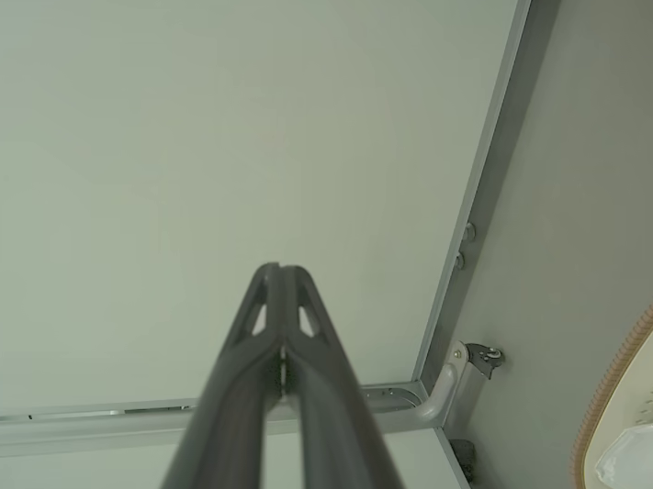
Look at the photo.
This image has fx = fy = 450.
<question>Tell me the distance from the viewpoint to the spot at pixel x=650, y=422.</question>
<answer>18.2 in</answer>
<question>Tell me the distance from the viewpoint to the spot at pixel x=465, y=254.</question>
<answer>38.3 in</answer>
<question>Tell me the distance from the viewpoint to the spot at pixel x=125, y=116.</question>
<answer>24.4 in</answer>
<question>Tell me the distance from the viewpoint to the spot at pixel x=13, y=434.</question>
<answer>30.7 in</answer>
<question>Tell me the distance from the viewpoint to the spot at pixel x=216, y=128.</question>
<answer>26.0 in</answer>
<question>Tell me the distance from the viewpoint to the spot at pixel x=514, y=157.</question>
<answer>31.7 in</answer>
